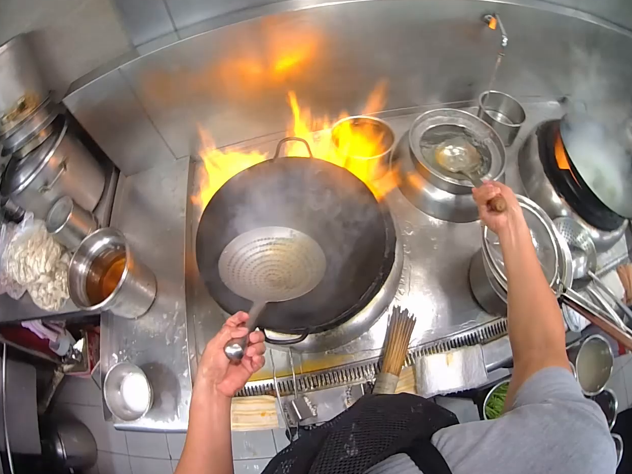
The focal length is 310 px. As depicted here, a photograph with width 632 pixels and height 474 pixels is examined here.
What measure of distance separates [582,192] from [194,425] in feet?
3.72

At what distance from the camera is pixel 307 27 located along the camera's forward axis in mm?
832

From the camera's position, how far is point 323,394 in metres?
0.68

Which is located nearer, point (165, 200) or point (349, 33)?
point (349, 33)

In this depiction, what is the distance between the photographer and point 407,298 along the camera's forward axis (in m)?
0.80

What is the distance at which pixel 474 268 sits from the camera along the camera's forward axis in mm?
784

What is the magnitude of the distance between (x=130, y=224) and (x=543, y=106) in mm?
1823

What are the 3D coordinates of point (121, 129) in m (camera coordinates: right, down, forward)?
(-0.750, -0.410, 0.986)

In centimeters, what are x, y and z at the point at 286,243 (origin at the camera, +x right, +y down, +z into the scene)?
(-7.3, 1.6, 77.7)

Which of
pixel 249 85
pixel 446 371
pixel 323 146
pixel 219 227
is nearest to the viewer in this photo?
pixel 446 371

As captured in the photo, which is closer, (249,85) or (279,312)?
(279,312)

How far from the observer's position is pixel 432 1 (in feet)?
2.34

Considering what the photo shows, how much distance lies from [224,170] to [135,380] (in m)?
0.60

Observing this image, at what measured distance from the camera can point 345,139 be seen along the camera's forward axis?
2.451 feet

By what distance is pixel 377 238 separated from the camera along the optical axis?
2.256 ft

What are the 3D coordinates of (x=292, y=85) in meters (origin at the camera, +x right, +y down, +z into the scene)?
(-0.081, -0.535, 1.011)

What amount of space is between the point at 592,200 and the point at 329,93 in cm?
99.7

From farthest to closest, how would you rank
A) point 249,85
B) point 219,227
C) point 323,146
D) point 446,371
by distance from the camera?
point 249,85 > point 323,146 > point 219,227 > point 446,371

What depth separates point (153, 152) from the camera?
3.770ft

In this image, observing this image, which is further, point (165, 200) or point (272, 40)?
point (165, 200)

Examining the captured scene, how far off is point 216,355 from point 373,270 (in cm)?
38.4

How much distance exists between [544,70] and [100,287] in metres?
1.81

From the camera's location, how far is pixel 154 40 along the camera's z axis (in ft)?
2.40
